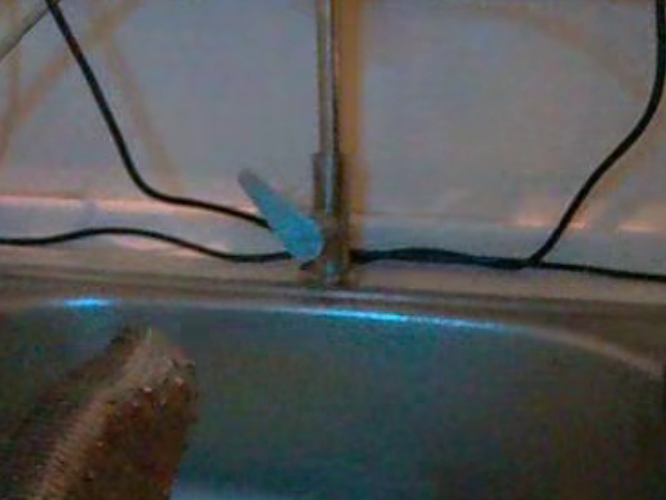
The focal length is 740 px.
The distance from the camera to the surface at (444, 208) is 55 centimetres.
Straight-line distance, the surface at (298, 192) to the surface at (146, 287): 13 centimetres.
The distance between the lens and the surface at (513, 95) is 51 centimetres.
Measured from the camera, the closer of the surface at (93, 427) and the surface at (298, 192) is the surface at (93, 427).
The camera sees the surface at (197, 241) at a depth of 57 centimetres.
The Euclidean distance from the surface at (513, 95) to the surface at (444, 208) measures 10 centimetres.
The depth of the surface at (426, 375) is 47 centimetres.
